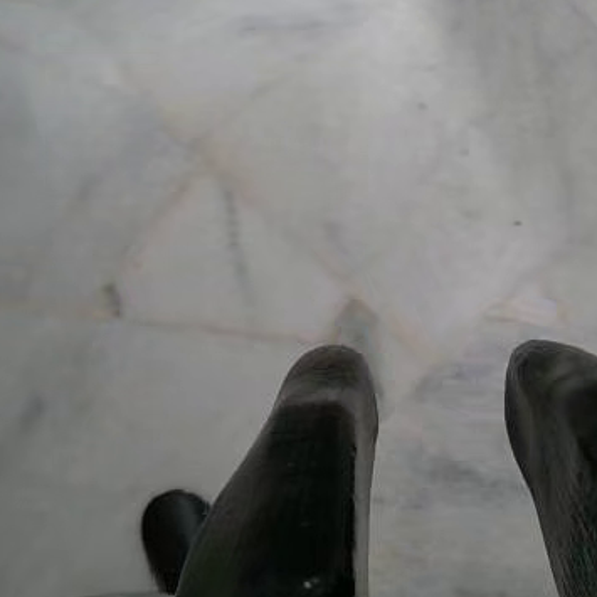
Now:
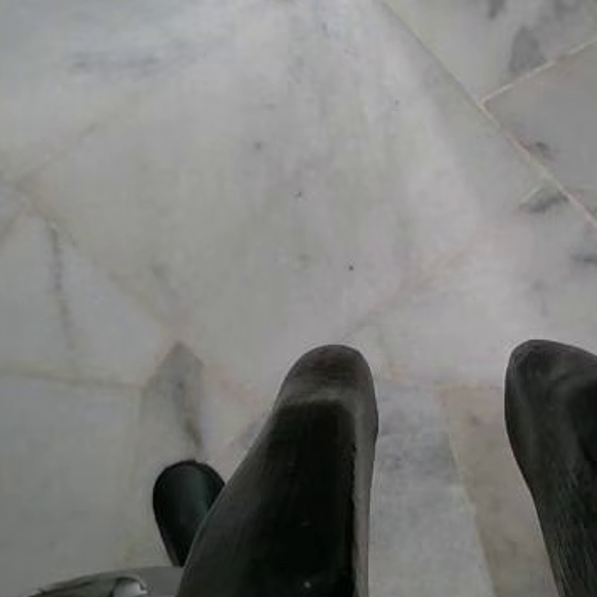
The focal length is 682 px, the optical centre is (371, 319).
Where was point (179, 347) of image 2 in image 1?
[353, 301]
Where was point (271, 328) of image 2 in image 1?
[443, 283]
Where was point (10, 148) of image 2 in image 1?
[183, 110]
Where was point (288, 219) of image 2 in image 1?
[454, 176]
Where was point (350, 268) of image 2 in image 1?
[516, 223]
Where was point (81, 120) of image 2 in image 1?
[250, 81]
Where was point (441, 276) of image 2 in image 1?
out of view
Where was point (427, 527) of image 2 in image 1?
out of view
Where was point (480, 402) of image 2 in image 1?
out of view
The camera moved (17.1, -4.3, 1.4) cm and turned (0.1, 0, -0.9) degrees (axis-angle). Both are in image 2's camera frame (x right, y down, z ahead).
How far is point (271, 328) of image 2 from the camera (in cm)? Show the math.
Match in image 1: (443, 283)
Lens distortion: small
With the camera's turn undone = (443, 283) rotated by (-0.1, 0, 0.9) degrees = (444, 285)
Disparity in x = 444 - 271 = 173 px
Pixels from centre = 444 - 371 = 73 px
Depth = (focal length * move right - pixels from centre * move ahead) / disparity = (682 * 17.1 - 73 * 1.4) / 173 = (11662.2 - 102.2) / 173 = 11560 / 173 = 66.8 cm
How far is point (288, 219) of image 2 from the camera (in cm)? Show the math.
Match in image 1: (454, 176)
Lens distortion: small
With the camera's turn undone = (454, 176) rotated by (-0.1, 0, 0.9) degrees = (456, 179)
Disparity in x = 456 - 288 = 168 px
Pixels from centre = 456 - 371 = 85 px
Depth = (focal length * move right - pixels from centre * move ahead) / disparity = (682 * 17.1 - 85 * 1.4) / 168 = (11662.2 - 119) / 168 = 11543.2 / 168 = 68.7 cm
